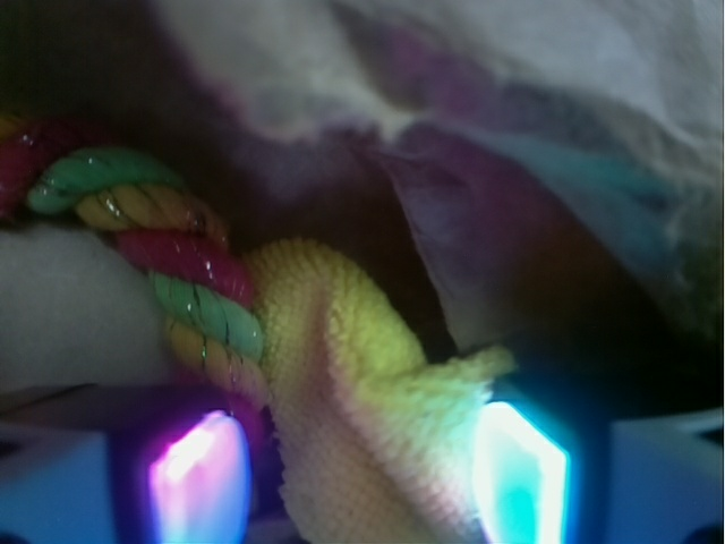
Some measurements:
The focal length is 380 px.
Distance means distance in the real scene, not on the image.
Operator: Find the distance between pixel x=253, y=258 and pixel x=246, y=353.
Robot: 2.1 cm
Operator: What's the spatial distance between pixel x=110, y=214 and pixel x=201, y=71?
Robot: 3.0 cm
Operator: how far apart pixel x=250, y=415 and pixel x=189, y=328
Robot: 2.2 cm
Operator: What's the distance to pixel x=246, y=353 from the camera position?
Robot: 7.2 cm
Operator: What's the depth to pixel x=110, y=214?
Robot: 6.2 cm
